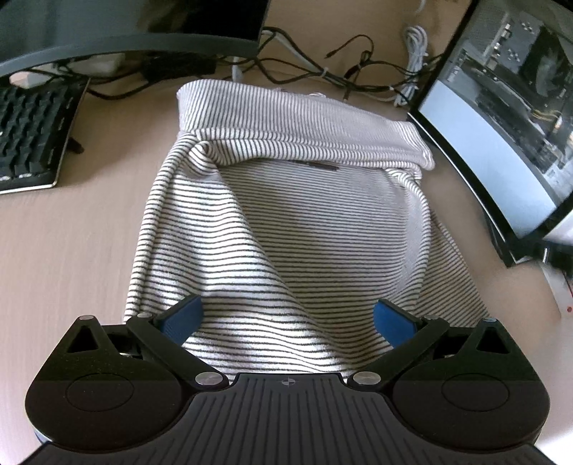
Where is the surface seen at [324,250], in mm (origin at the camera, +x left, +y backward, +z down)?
(-29, -205, 11)

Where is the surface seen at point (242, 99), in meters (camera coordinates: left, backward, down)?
(0.046, -0.252, -0.143)

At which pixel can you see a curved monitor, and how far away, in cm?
(501, 118), 28.5 cm

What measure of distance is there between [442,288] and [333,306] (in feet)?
0.399

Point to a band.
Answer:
(297, 129)

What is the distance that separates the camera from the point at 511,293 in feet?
0.886

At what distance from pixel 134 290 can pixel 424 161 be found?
32.3 centimetres

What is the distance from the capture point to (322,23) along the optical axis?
1.116 ft

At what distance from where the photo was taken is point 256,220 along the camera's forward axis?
0.665ft

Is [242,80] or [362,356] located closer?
[362,356]

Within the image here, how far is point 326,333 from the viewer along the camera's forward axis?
160 mm

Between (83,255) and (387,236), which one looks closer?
(83,255)

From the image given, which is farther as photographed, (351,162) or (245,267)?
(351,162)

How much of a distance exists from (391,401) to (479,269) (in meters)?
0.308

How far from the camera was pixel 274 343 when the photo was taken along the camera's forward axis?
0.479ft

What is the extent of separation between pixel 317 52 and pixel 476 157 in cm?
32.0

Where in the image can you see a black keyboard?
[32,140]

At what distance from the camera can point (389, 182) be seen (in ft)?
0.955

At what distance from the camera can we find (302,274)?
0.186 m

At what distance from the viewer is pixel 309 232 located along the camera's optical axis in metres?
0.211
